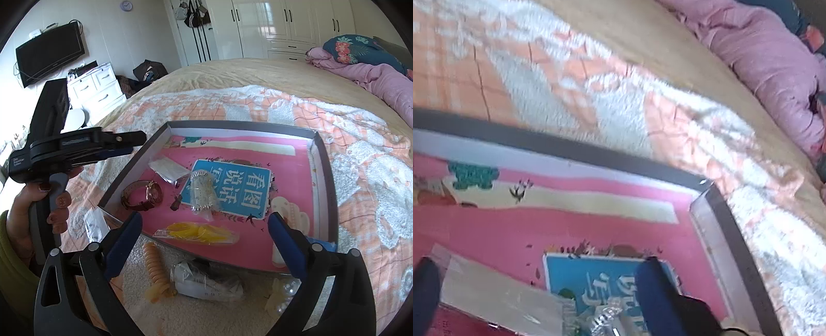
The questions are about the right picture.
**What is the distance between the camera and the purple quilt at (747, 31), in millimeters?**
Somewhere near 1126 millimeters.

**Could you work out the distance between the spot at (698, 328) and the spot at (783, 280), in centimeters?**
Around 40.8 centimeters.

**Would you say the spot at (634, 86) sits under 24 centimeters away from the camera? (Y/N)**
N

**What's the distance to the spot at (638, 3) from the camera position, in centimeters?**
About 107.9 centimeters from the camera.

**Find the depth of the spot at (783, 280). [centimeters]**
Looks like 42.8 centimeters.

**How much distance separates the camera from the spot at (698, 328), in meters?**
Estimated at 0.083 meters.

